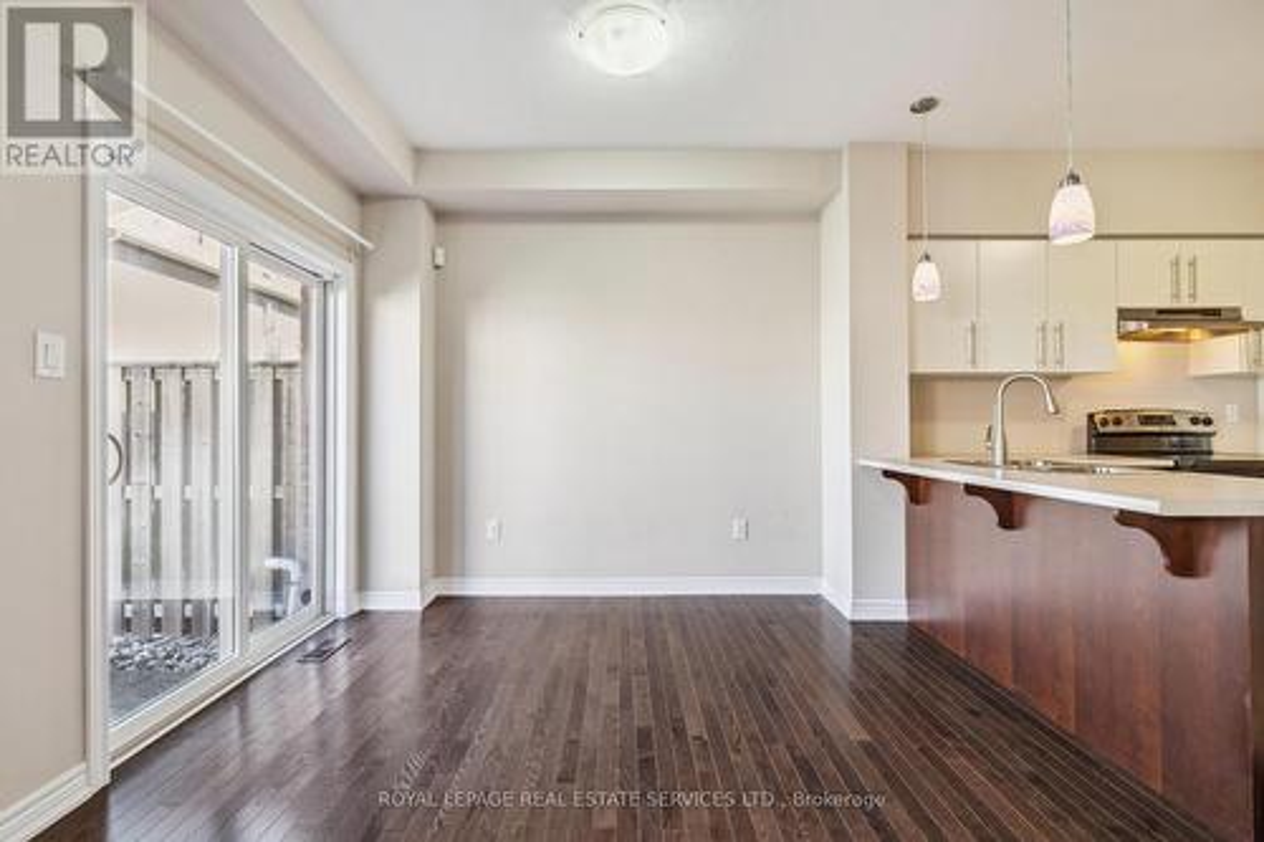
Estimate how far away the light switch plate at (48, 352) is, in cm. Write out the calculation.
Edge pixels: (50, 332), (50, 379)
Real size ≈ 13.0 cm
Apparent size = 379 - 332 = 47 px
Focal length ≈ 620 px
Depth = focal length × real size / apparent size = 620 × 13.0 / 47 = 171.5 cm
